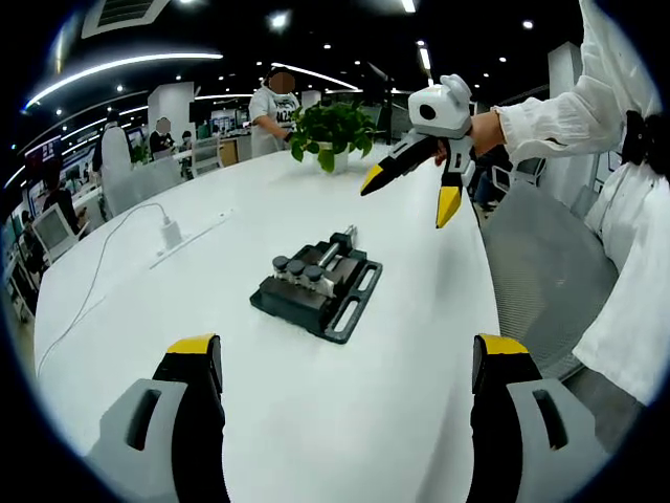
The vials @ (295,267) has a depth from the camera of 233 mm.
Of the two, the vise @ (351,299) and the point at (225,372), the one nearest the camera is the point at (225,372).
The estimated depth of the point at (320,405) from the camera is 161 mm.
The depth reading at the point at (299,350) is 213 mm.
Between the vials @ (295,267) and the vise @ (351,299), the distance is 87 mm.
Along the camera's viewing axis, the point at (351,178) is 782 mm out.
